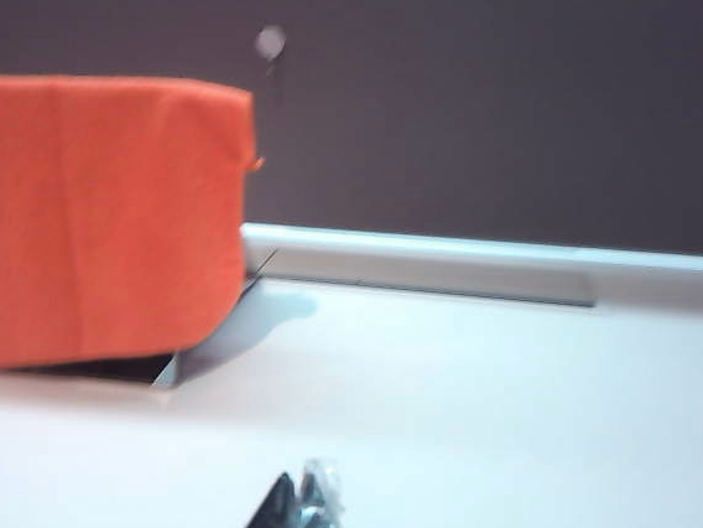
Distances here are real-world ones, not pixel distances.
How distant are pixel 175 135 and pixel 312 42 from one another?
29.6 centimetres

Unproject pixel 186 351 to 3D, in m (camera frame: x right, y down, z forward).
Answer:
(-0.144, 0.076, 0.490)

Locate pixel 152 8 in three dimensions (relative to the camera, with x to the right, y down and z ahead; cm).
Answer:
(-23.5, -30.2, 66.9)

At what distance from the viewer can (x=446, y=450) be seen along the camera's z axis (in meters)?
0.38

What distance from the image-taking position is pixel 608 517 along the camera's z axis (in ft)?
1.06

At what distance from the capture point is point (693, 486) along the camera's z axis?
0.35 meters

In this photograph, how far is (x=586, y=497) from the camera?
338 millimetres

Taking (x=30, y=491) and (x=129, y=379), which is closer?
(x=30, y=491)

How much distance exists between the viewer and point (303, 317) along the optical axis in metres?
0.55

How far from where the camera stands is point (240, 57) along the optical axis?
673 mm

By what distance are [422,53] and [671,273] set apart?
39.1 cm

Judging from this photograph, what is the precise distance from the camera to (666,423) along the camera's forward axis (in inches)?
15.99

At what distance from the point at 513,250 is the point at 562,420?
0.33m

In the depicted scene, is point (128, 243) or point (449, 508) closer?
point (449, 508)

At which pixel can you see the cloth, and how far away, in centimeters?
(92, 217), 42.7 centimeters

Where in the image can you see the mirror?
(112, 368)

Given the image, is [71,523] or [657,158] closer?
[71,523]

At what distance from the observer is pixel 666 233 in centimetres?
66.4

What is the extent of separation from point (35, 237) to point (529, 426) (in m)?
0.39
